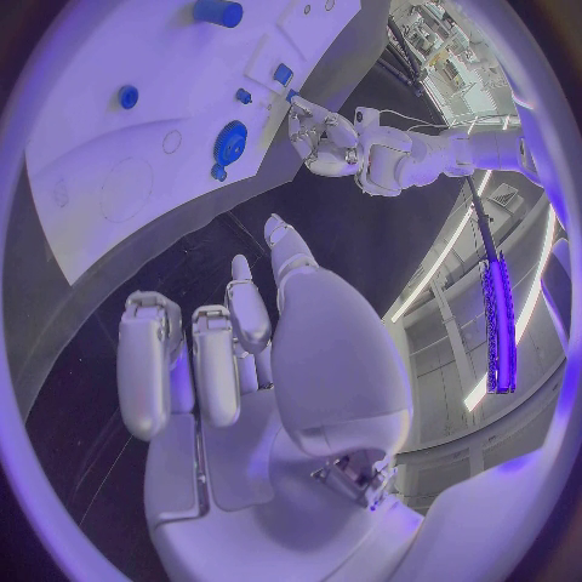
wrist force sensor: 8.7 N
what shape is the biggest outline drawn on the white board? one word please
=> circle
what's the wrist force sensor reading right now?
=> the wrist force sensor is reading 8.7 N.
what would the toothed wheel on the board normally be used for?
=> it's normally used to mesh with other toothed wheels and pass on rotation.
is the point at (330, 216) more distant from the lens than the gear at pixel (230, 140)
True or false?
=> true
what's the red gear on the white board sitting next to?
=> the gear on the board is actually blue, not red, and it's sitting next to a smaller blue piece.
